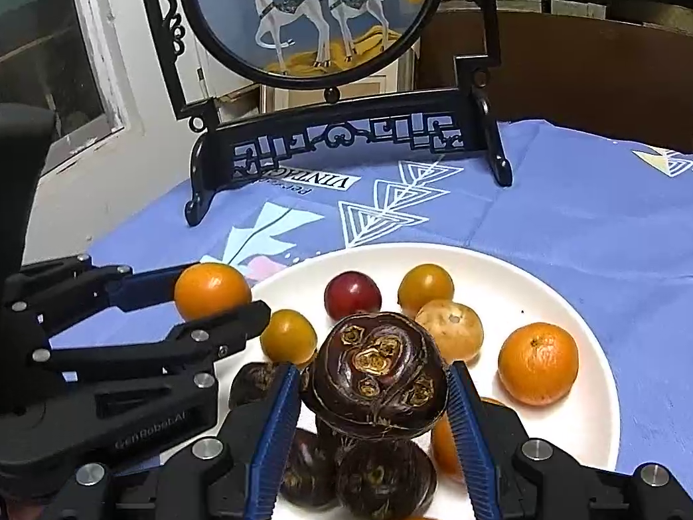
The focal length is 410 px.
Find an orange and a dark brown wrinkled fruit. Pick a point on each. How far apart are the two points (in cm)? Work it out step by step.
Orange: pixel (539, 354), depth: about 19.7 cm
Dark brown wrinkled fruit: pixel (377, 384), depth: about 10.9 cm
Offset across the image: about 8.5 cm
Depth offset = 19.7 - 10.9 = 8.8 cm
Distance = sqrt(offset across the image^2 + depth offset^2) = sqrt(8.5^2 + 8.8^2) = 12.2 cm
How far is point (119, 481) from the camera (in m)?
0.07
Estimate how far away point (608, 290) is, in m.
0.28
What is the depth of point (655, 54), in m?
0.74
